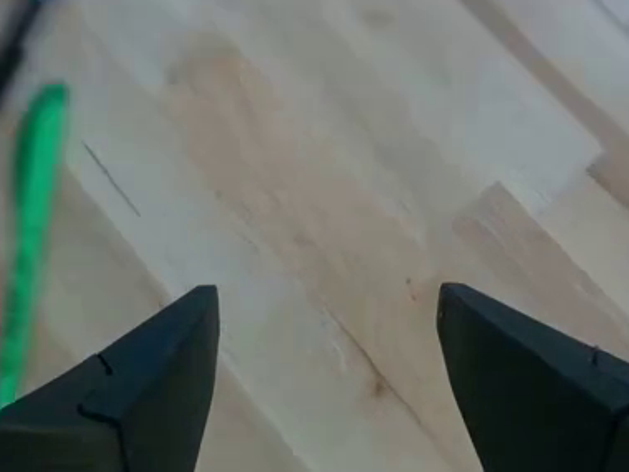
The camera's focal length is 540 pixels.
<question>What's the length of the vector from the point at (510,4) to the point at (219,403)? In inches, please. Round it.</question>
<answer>8</answer>
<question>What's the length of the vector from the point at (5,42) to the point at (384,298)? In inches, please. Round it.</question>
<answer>8</answer>
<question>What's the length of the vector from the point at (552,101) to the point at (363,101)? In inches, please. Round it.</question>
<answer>3</answer>
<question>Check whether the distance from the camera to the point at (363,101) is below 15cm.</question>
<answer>No.</answer>
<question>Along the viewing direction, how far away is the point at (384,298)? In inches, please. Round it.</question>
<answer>9</answer>
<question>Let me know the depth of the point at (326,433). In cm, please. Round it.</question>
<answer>21</answer>
